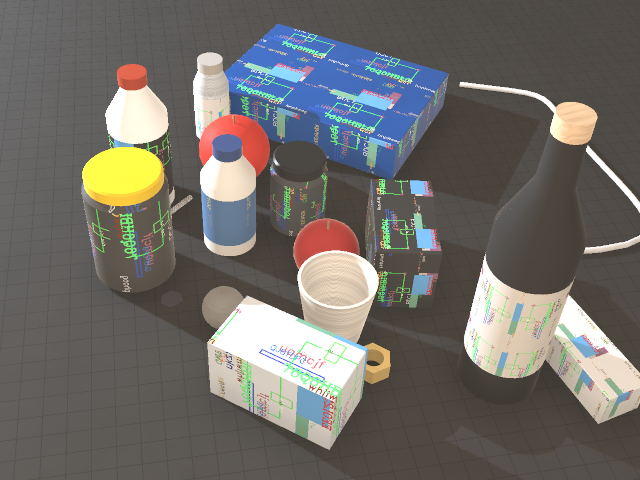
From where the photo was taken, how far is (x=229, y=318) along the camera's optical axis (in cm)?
75.4

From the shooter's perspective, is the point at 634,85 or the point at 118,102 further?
the point at 634,85

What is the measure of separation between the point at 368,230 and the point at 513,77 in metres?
0.438

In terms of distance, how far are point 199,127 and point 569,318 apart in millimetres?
505

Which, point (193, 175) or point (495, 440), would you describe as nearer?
point (495, 440)

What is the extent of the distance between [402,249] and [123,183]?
0.273 meters

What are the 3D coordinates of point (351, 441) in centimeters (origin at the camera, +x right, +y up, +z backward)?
(2.8, -17.9, -75.1)

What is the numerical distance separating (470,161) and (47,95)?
0.561 meters

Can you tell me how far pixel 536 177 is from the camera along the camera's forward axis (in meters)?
0.650

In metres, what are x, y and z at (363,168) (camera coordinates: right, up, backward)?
(0.053, 0.087, -1.031)

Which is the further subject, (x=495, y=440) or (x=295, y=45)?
(x=295, y=45)

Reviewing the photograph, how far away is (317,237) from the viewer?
0.853m

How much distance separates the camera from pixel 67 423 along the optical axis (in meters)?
0.750

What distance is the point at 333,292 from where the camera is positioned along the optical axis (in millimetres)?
845

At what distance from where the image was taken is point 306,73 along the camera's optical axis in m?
1.092

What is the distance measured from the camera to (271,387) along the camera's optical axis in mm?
727

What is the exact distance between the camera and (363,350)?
28.91 inches

